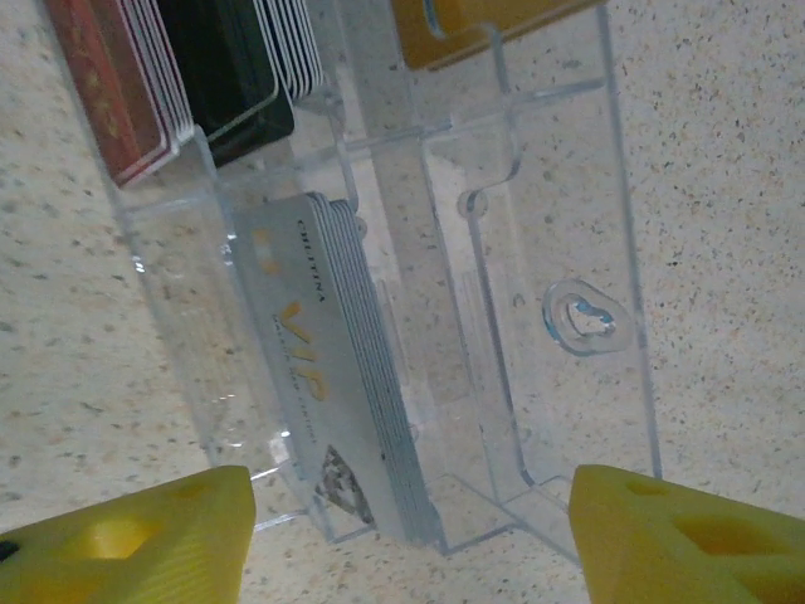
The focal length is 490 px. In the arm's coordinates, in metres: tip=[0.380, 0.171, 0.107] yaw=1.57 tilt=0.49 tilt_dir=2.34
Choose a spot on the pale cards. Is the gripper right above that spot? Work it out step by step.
Pale cards: at (330, 390)
Spot straight below the gripper: (382, 453)
Offset right in the image ≈ -0.009 m
Offset up in the image ≈ 0.012 m
Image right, in the arm's axes = (cos(yaw), sin(yaw)) = (cos(1.57), sin(1.57)) = (0.001, 1.000)
Image up, in the arm's axes = (-sin(yaw), cos(yaw)) = (-1.000, 0.001)
Move = offset right × image right + offset up × image up = -0.009 × (0.001, 1.000) + 0.012 × (-1.000, 0.001) = (-0.012, -0.009) m
New position = tip + move = (0.380, 0.171) + (-0.012, -0.009) = (0.368, 0.162) m
Length of the move = √((-0.012)² + (-0.009)²) = 0.015 m
Lined up (within 0.02 m)? 0.015 < 0.02, so yes
